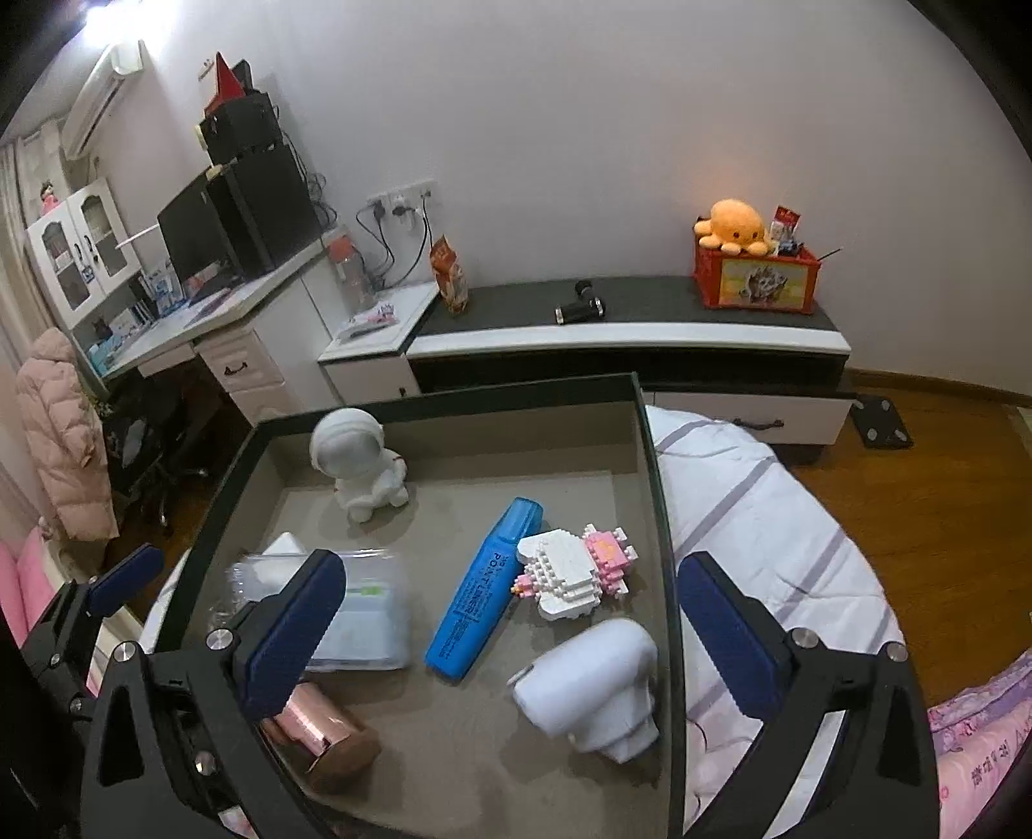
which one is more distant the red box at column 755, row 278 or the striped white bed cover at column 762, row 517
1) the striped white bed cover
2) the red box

2

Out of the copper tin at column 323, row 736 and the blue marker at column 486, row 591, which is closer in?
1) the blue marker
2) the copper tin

2

